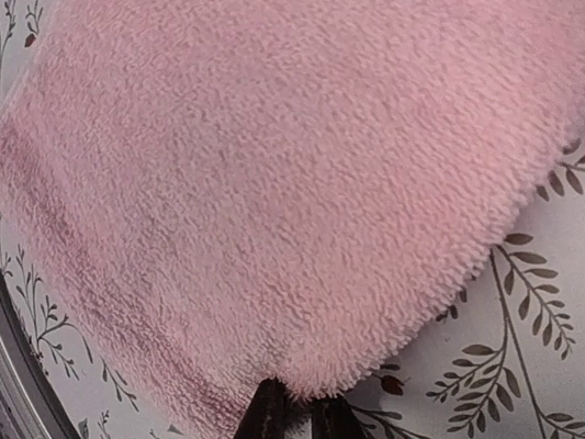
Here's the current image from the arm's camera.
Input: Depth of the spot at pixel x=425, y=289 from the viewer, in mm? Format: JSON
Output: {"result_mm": 79}
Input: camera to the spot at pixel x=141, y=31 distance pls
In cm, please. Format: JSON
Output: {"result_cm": 10.1}
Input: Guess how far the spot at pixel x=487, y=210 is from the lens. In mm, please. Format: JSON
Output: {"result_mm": 71}
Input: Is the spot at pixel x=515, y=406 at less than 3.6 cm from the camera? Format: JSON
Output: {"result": false}
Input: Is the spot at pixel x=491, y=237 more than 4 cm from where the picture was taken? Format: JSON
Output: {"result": true}
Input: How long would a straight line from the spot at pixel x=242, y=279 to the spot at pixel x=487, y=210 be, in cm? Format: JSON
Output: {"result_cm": 6.3}
